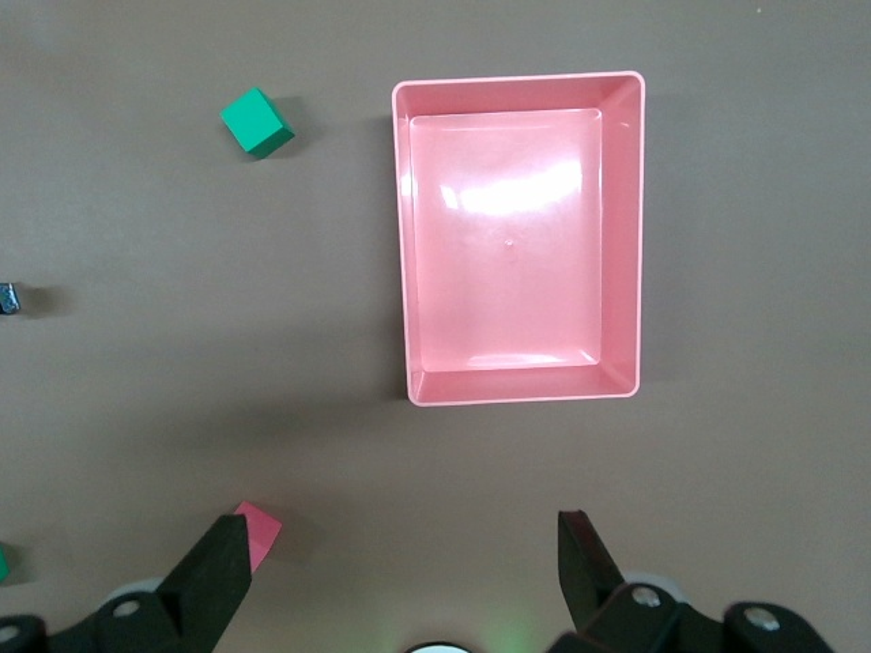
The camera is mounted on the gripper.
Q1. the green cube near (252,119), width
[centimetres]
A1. 5.2 cm

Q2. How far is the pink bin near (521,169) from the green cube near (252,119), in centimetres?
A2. 29.6 cm

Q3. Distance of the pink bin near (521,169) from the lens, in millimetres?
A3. 597 mm

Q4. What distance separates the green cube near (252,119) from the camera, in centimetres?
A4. 55.0 cm

